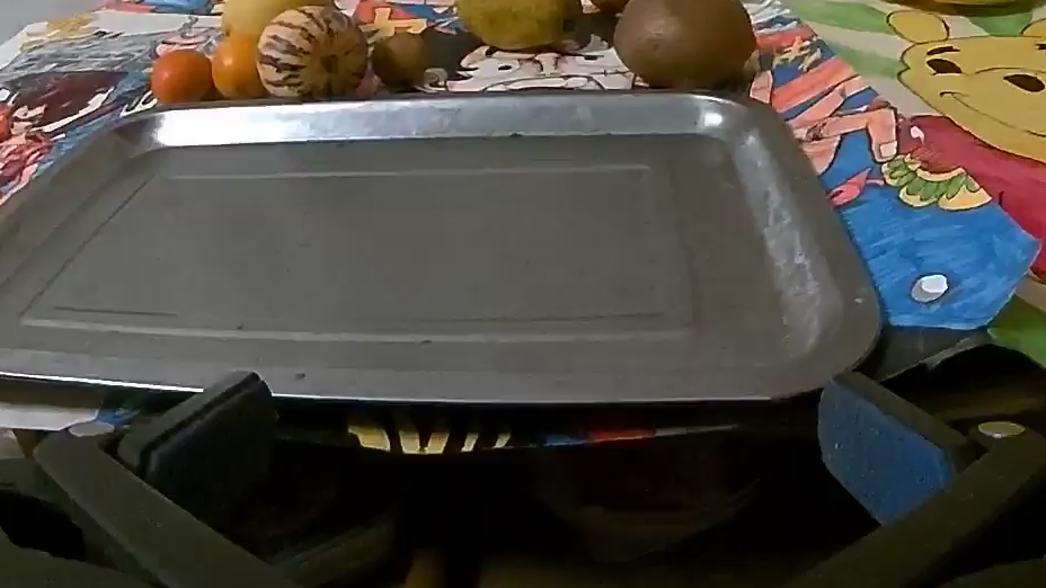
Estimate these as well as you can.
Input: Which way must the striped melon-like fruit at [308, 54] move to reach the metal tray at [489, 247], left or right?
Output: right
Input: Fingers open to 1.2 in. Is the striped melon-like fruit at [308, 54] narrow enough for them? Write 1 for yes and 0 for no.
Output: 0
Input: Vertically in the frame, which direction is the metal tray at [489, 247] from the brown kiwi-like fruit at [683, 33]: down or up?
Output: down
